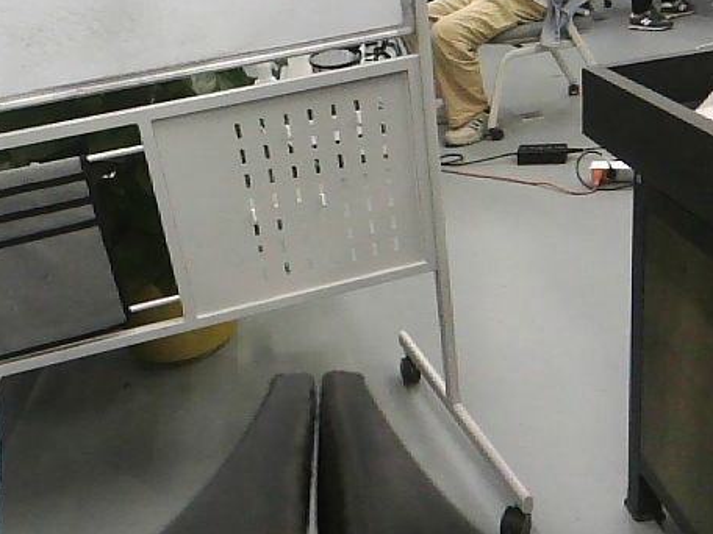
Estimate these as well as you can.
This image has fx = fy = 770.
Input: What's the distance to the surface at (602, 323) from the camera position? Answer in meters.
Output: 1.85m
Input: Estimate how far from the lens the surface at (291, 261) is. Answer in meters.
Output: 1.30m
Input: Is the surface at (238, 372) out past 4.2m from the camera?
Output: nope
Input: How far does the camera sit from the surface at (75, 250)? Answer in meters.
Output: 1.16m
